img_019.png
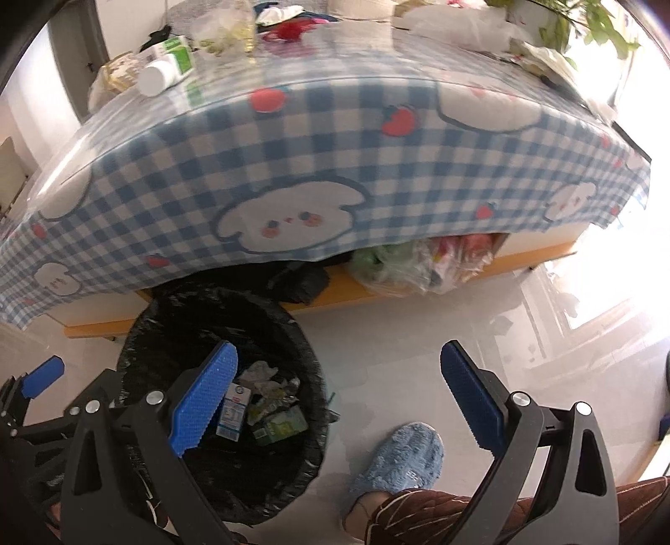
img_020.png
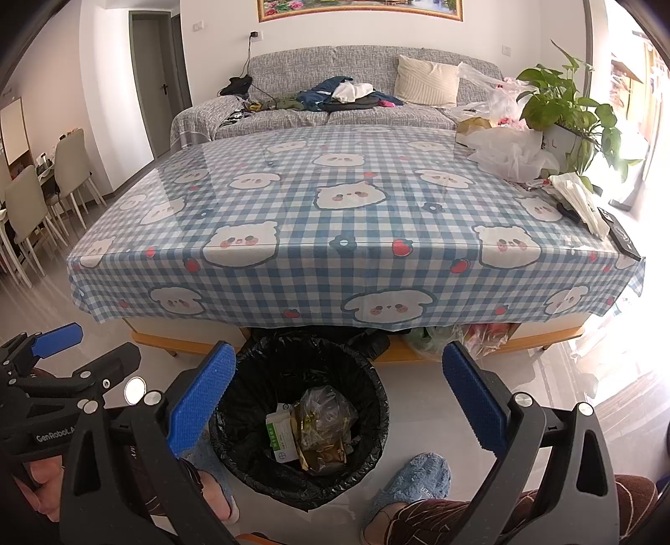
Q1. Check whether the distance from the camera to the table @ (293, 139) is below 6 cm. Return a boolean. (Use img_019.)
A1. False

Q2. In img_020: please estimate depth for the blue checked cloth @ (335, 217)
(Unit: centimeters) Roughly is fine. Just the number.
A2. 32

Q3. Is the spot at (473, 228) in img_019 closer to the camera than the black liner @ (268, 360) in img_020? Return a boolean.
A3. True

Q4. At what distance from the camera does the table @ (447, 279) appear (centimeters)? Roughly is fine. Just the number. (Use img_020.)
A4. 31

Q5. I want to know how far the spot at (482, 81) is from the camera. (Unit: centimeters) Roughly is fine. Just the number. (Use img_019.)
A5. 14

